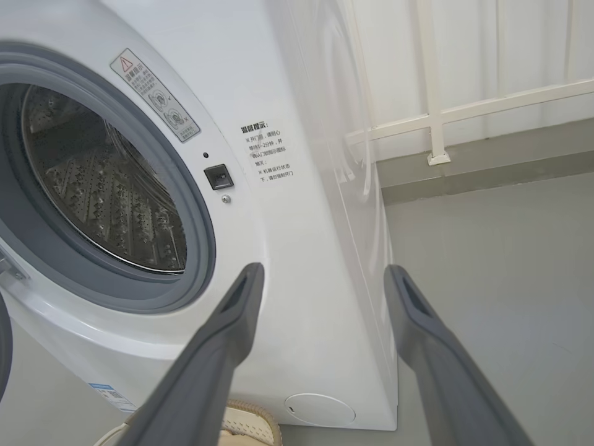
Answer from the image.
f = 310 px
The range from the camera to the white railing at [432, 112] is 92 cm.
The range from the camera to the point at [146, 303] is 42 cm.
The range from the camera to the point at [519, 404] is 43 cm.
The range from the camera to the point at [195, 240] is 33 cm.
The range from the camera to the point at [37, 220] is 43 cm.
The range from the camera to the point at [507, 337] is 52 cm.
